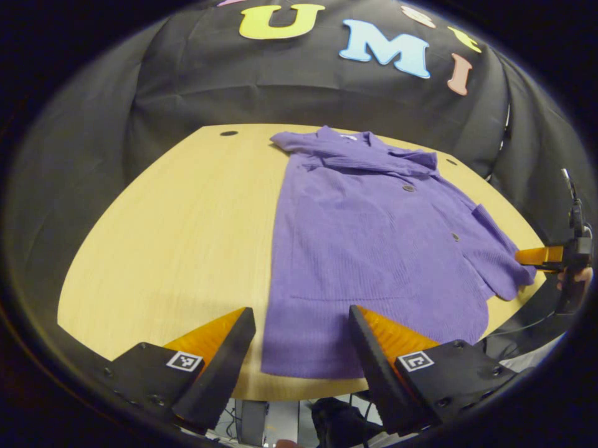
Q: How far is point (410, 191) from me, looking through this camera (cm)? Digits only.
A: 32.3
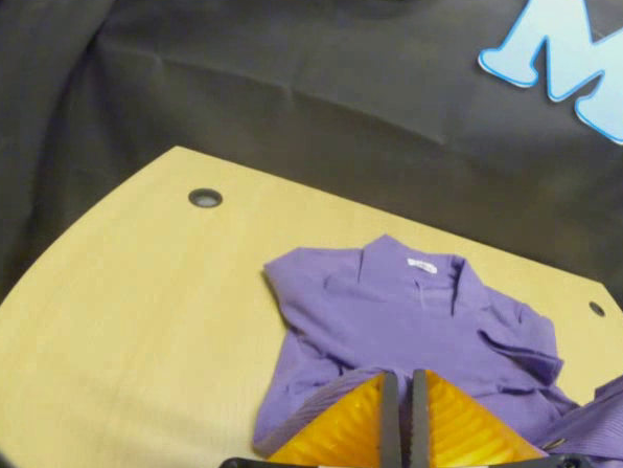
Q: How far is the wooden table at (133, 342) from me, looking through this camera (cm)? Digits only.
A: 30.4
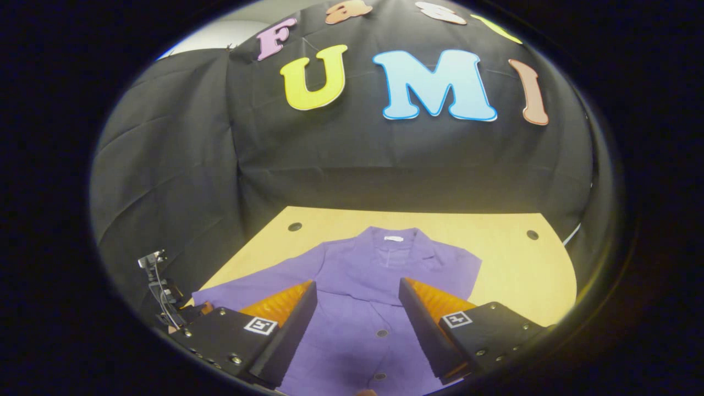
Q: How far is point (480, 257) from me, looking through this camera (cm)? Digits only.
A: 33.7
